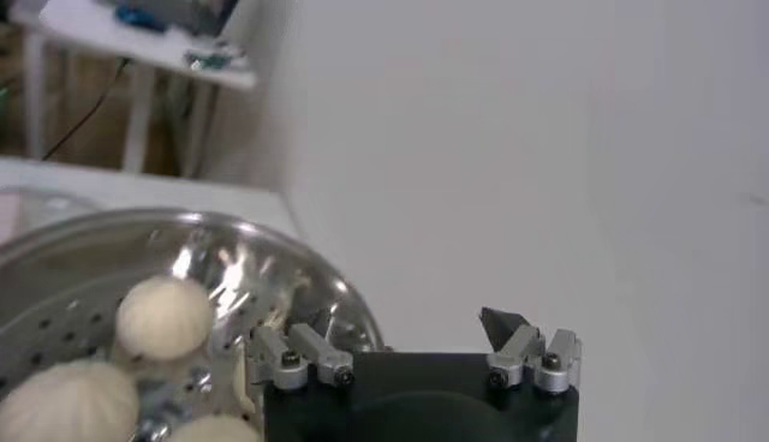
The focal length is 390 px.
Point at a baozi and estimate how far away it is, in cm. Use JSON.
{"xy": [162, 318], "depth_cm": 32.0}
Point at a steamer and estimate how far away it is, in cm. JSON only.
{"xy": [71, 242], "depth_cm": 31.8}
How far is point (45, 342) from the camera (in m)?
0.305
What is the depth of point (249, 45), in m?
1.221
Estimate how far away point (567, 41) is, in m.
0.389
